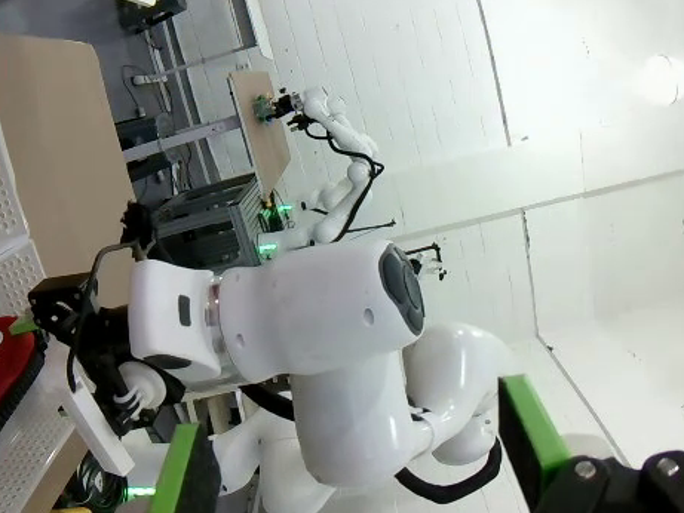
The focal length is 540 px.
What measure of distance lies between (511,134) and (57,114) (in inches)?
164.33

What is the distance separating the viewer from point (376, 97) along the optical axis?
4272mm

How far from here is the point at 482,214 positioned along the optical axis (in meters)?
4.637

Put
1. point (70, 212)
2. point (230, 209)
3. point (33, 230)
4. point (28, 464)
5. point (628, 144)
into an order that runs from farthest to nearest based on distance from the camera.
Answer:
point (628, 144)
point (230, 209)
point (70, 212)
point (33, 230)
point (28, 464)

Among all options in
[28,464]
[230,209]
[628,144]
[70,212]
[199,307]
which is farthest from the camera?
[628,144]

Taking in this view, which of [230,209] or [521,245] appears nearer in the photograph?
[230,209]

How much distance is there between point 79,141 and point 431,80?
3.812 m

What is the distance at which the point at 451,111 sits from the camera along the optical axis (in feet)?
14.193

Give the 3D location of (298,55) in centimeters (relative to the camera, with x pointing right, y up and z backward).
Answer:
(-34.5, 162.1, -414.1)

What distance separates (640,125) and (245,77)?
3.714m

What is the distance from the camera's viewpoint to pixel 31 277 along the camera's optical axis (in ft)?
1.818

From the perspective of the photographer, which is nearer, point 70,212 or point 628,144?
point 70,212

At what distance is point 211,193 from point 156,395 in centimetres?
267.5

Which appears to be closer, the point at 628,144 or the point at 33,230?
the point at 33,230

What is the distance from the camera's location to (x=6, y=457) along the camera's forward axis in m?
0.480

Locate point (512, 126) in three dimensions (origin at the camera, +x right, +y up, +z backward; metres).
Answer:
(1.456, 1.106, -4.363)

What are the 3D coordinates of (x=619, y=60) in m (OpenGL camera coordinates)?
(2.453, 1.734, -4.119)

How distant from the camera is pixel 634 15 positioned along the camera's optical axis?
3.961m

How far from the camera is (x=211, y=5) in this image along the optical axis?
12.752ft

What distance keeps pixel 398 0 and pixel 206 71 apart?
164.0 centimetres

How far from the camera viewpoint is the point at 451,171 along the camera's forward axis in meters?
4.499

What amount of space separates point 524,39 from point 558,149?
1009mm

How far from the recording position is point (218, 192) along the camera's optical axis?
293.9 cm
